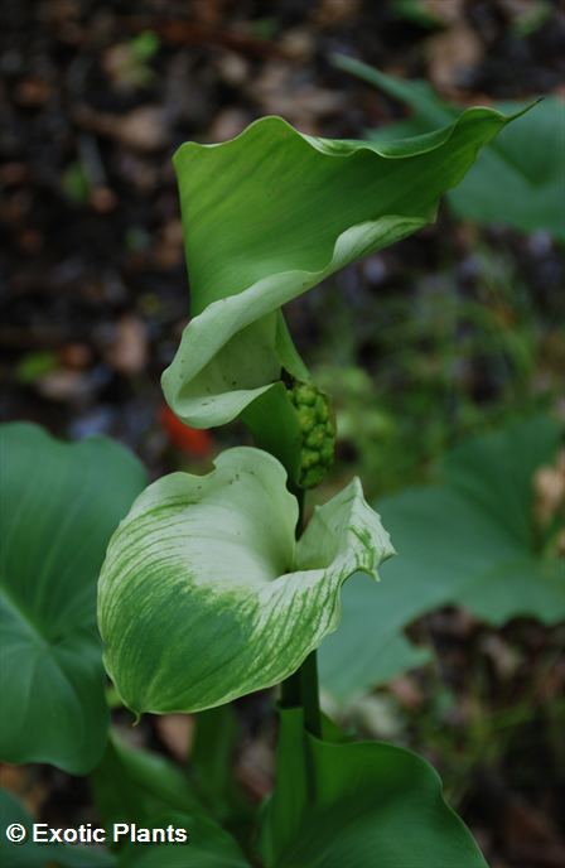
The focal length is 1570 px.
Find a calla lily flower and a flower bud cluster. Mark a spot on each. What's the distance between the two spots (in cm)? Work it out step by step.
Calla lily flower: at (227, 583), depth ≈ 55.0 cm
Flower bud cluster: at (313, 433), depth ≈ 59.4 cm
Gap across the image ≈ 6.1 cm
Depth gap = 59.4 - 55.0 = 4.4 cm
Straight-line distance = √(gap across the image² + depth gap²) = √(6.1² + 4.4²) = 7.5 cm
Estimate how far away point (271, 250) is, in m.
0.561
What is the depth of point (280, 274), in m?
0.537
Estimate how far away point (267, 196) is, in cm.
56.1
